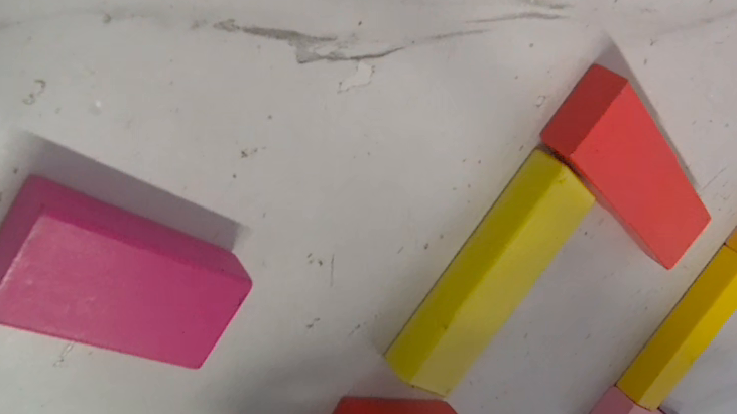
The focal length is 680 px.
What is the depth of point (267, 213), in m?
0.190
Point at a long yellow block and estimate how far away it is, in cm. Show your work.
Pixel: (487, 271)
Edge pixels: (410, 383), (570, 169)
Span in pixels = √((570 − 410)² + (383 − 169)²) = 267 px
True span ≈ 8.8 cm
Distance = focal length × true span / span in pixels = 680 × 8.8 / 267 = 22.4 cm
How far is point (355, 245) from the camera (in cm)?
21.4
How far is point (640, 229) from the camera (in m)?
0.272
